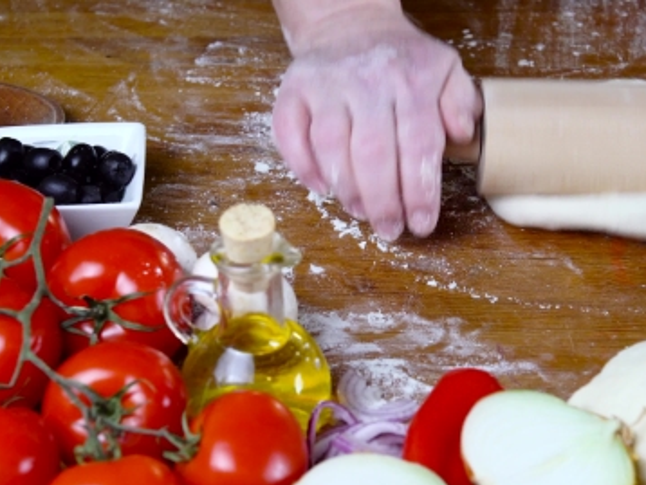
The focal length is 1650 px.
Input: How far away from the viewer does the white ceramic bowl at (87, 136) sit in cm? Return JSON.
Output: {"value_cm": 98.6}
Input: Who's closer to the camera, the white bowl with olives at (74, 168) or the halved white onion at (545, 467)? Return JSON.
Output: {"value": "halved white onion"}
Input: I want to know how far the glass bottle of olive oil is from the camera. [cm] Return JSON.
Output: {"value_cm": 78.3}
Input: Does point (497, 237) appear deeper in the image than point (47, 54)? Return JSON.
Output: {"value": false}
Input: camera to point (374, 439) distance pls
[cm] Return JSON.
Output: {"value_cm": 80.8}
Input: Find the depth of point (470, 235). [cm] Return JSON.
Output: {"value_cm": 96.4}
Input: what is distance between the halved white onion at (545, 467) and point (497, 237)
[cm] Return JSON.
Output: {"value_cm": 24.7}
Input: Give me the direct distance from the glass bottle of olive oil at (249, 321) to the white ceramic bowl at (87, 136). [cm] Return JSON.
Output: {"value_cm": 25.4}
